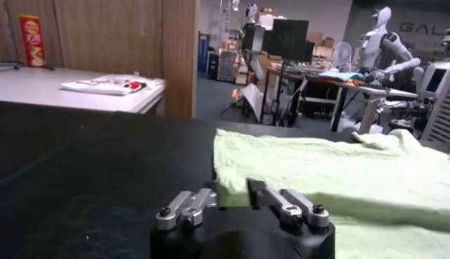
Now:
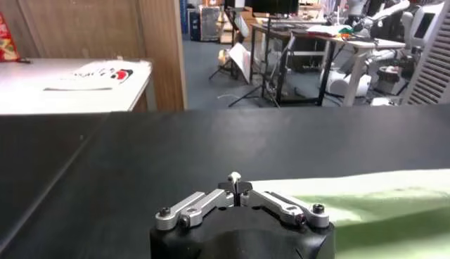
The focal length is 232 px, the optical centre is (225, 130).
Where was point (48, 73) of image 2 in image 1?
[67, 78]
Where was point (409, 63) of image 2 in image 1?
[422, 113]
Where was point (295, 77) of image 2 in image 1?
[306, 120]
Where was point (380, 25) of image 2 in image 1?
[391, 79]
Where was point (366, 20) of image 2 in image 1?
[378, 72]
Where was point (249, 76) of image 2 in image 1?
[260, 115]
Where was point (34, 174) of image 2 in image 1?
[24, 149]
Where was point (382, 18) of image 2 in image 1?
[394, 72]
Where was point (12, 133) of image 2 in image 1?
[16, 116]
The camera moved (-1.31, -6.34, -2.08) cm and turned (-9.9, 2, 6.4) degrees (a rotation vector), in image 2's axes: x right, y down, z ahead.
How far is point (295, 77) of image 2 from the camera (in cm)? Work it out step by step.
Same point in image 1: (306, 120)
Lens distortion: small
With the camera's turn undone = (306, 120) rotated by (9.9, -2, -6.4) degrees = (295, 71)
Parallax in y = 71 - 77 = -6 px, too small to triangulate
Depth by eye ≈ 345.3 cm
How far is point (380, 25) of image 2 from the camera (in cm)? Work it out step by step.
Same point in image 1: (391, 79)
Lens distortion: small
With the camera's turn undone = (391, 79) rotated by (9.9, -2, -6.4) degrees = (380, 18)
Parallax in y = 18 - 25 = -7 px, too small to triangulate
Depth by eye ≈ 233.0 cm
